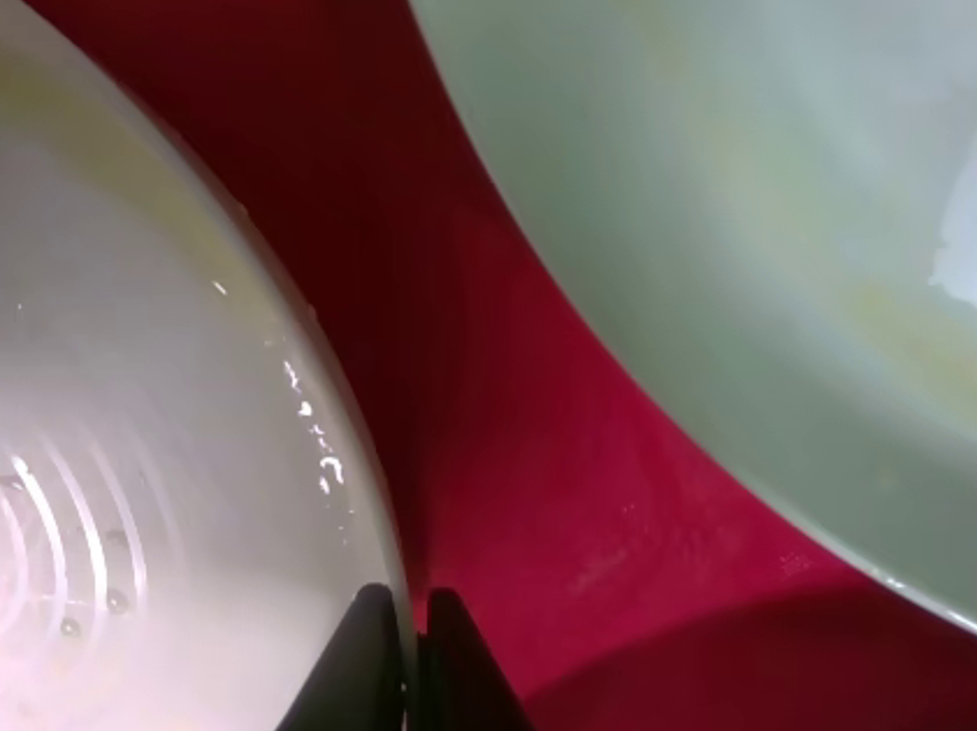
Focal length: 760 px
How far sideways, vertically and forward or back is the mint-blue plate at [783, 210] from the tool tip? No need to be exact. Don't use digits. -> right: thirty-six millimetres, then up: fifty-three millimetres, then back: one millimetre
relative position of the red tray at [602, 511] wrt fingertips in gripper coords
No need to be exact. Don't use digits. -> right: twenty-five millimetres, then up: thirteen millimetres, then forward: five millimetres
